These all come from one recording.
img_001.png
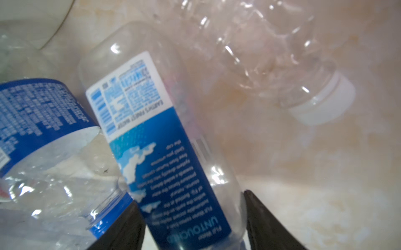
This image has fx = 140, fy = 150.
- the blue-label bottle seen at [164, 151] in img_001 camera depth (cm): 6.5
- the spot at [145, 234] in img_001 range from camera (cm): 13.4
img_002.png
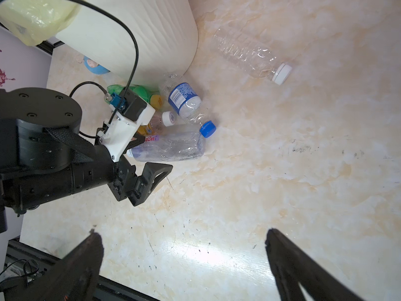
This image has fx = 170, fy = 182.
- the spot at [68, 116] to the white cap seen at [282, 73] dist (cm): 32.5
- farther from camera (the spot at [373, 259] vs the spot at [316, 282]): spot at [373, 259]
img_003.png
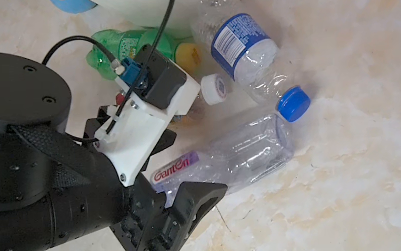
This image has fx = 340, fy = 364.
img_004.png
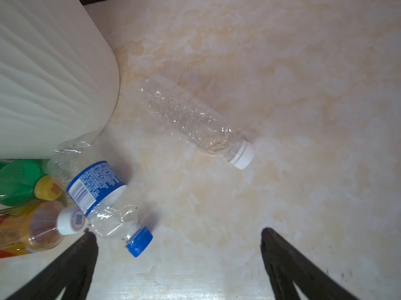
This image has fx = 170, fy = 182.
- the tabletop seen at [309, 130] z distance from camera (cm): 23.8
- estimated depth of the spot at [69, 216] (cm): 19.3
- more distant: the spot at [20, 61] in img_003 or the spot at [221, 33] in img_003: spot at [221, 33] in img_003
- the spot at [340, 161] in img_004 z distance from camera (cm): 23.2
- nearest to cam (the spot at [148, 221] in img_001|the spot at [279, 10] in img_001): spot at [148, 221] in img_001
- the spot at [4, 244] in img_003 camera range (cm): 21.8
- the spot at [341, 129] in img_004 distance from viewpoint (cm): 23.7
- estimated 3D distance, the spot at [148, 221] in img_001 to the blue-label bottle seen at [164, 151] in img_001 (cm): 3.3
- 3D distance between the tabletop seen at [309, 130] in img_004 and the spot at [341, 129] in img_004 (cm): 3.6
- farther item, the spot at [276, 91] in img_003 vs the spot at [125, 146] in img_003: spot at [276, 91] in img_003
